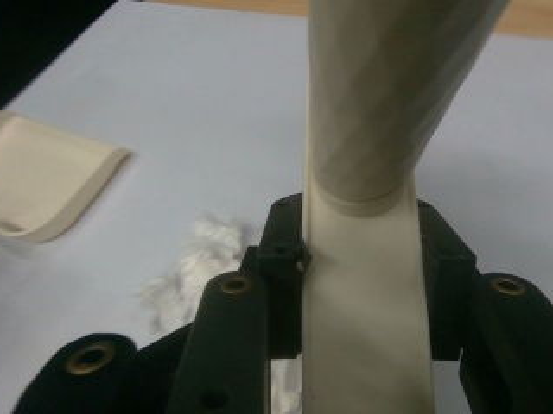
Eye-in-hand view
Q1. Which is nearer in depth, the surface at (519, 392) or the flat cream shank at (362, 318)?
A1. the surface at (519, 392)

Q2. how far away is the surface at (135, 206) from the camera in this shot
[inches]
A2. 11.9 in

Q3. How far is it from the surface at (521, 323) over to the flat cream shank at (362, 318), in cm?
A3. 2.9 cm

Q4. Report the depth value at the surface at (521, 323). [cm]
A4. 5.8 cm

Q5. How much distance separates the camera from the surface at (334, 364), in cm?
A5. 7.3 cm

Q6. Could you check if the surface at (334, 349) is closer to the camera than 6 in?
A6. yes

